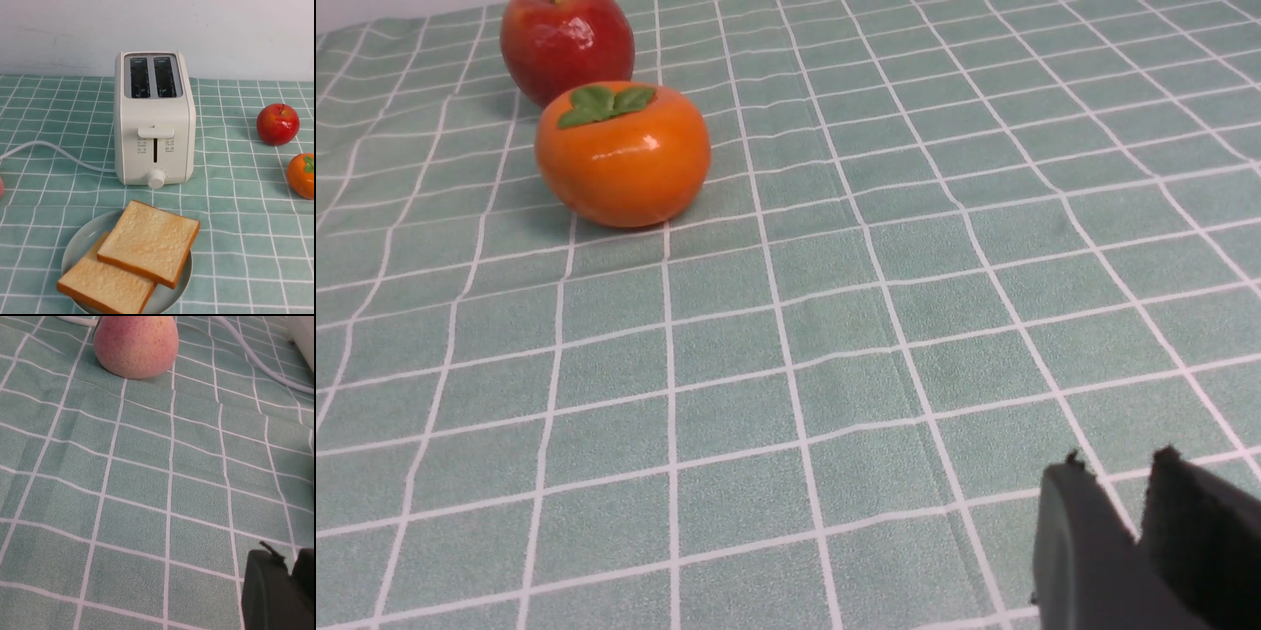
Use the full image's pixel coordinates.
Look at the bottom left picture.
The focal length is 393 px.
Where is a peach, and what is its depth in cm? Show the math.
Position in the image: (135, 344)
Opposite edges: (94, 347), (178, 347)
Size in the image = 178 - 94 = 84 px
True size ~ 7.5 cm
Depth = focal length * true size / size in the image = 393 * 7.5 / 84 = 35.1 cm
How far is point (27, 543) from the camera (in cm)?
21.6
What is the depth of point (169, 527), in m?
0.26
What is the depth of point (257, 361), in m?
0.47
